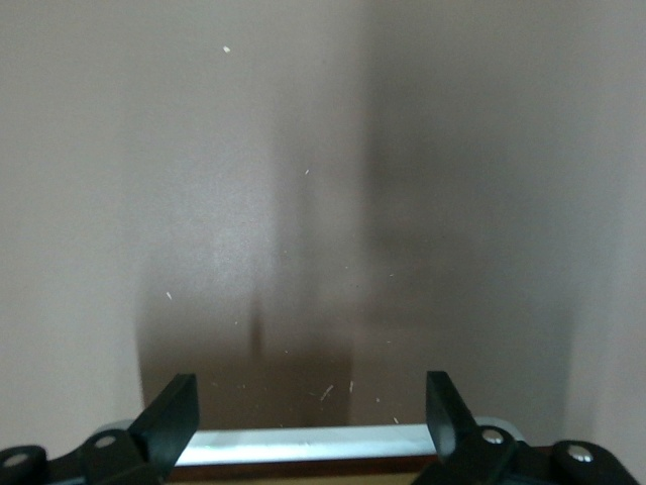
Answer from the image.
**In this picture, how far from the camera is the spot at pixel 543,464 in inches?**
It's roughly 4.0 inches from the lens.

**In this picture, how far from the camera is the spot at pixel 239,96 in inches?**
It's roughly 11.5 inches from the lens.

**In this picture, how far from the camera is the white bar handle @ 304,446 in inches?**
It's roughly 8.3 inches from the lens.

**In this picture, how far from the camera is the spot at pixel 237,281 in inches?**
It's roughly 12.3 inches from the lens.

